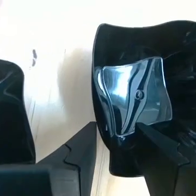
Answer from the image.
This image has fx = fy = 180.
From the hand camera, give the wavy-edged black plate seen at x=181, y=81's vertical offset from the gripper centerline. [inches] A rough figure will do. Answer in a sentence.
Answer: According to the wrist camera, the wavy-edged black plate seen at x=181, y=81 sits relative to the claw's center line at 1 inch up.
